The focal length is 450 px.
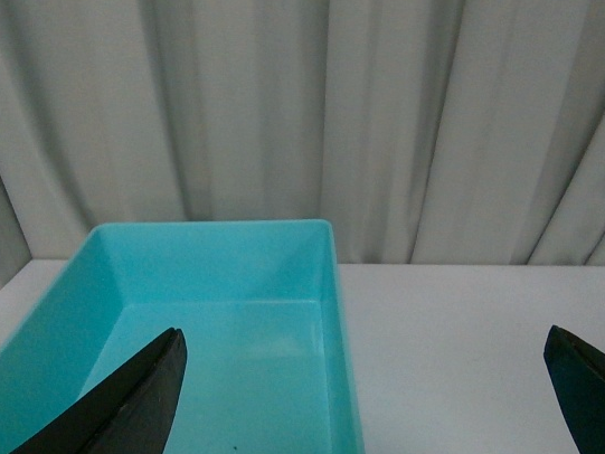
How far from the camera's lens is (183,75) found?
45.5 cm

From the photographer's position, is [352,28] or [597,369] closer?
[597,369]

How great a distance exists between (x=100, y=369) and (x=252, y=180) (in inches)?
9.66

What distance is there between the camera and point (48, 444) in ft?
0.21

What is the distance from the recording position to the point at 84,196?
0.53m

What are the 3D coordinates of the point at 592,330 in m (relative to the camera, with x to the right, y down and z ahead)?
(0.313, 0.112, 0.465)

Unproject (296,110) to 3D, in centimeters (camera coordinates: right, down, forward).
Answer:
(-0.6, -12.1, 46.5)

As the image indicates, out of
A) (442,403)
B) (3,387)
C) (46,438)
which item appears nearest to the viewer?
(46,438)

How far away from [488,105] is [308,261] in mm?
243

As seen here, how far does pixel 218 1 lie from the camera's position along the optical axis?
40.5 cm

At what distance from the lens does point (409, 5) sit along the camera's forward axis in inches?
15.94

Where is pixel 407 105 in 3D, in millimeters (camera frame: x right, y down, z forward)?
(108, -124, 455)

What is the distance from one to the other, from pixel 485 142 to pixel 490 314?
0.624 ft

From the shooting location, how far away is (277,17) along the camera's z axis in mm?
416

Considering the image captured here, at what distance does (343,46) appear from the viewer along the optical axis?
420mm

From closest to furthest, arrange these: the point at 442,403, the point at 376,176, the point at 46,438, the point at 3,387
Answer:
the point at 46,438 → the point at 3,387 → the point at 442,403 → the point at 376,176

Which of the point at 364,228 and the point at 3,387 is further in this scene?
the point at 364,228

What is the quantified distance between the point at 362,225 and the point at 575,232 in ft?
0.86

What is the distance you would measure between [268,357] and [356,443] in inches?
8.24

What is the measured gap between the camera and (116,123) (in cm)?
46.7

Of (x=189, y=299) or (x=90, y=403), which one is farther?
(x=189, y=299)

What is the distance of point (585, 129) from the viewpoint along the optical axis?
473 millimetres

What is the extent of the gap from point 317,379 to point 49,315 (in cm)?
23.7
